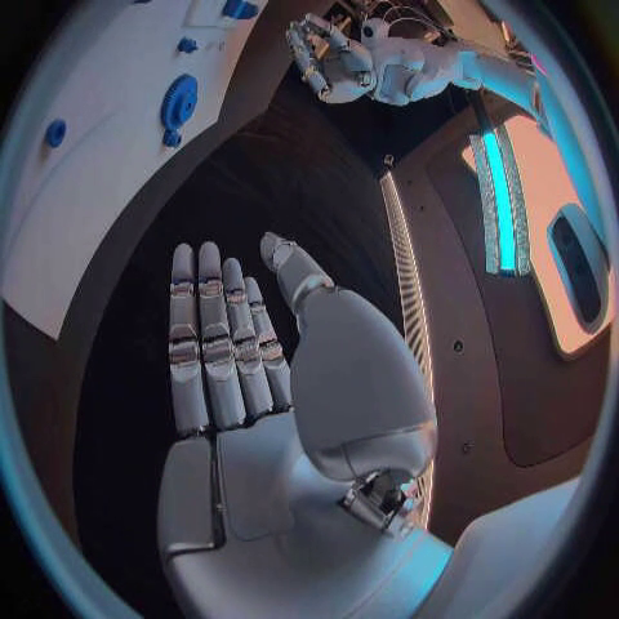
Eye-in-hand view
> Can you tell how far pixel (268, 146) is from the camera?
Roughly 106.6 cm from the viewpoint.
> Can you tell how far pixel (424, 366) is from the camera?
Roughly 133.6 cm from the viewpoint.
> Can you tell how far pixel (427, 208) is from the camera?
Roughly 165.0 cm from the viewpoint.
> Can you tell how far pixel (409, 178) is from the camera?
Roughly 193.4 cm from the viewpoint.
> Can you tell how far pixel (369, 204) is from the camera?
Roughly 185.2 cm from the viewpoint.
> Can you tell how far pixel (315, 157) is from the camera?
Roughly 139.7 cm from the viewpoint.
